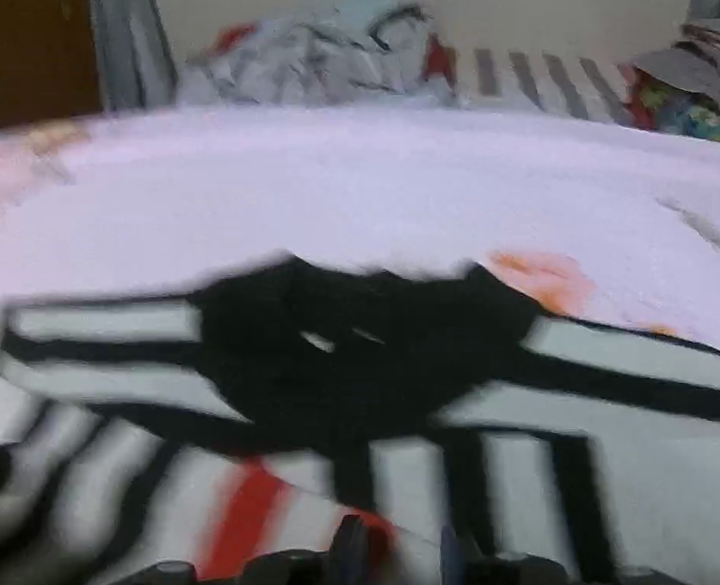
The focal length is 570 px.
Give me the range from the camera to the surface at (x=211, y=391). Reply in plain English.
Roughly 23 cm.
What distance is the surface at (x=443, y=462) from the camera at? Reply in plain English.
Estimated at 19 cm.
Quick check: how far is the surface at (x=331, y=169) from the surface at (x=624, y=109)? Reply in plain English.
The distance is about 114 cm.
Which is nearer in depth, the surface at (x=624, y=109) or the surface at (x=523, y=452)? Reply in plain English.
Should be the surface at (x=523, y=452).
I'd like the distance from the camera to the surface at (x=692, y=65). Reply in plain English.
Its depth is about 100 cm.
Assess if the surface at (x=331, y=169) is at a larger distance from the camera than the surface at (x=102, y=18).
No.
